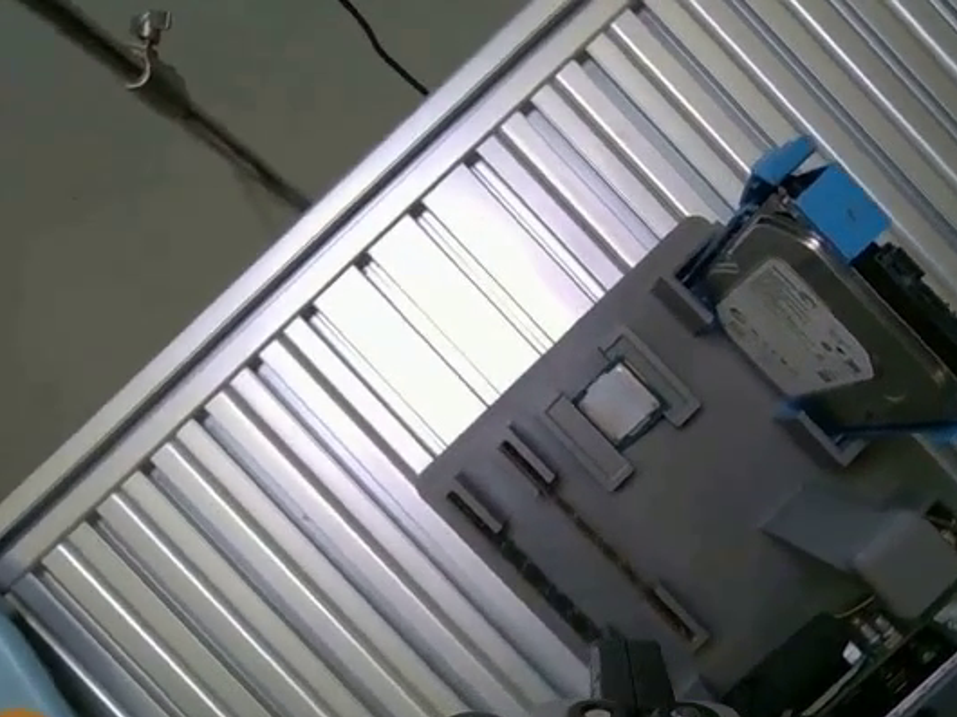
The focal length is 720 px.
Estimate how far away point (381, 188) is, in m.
0.373
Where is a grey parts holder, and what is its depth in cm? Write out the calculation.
Location: (629, 470)
Edges: (553, 624), (781, 408)
Apparent size = √((781 - 553)² + (624 - 408)²) = 314 px
Real size ≈ 16.3 cm
Distance = focal length × real size / apparent size = 720 × 16.3 / 314 = 37.4 cm
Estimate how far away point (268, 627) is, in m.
0.377
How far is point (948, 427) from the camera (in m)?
0.248
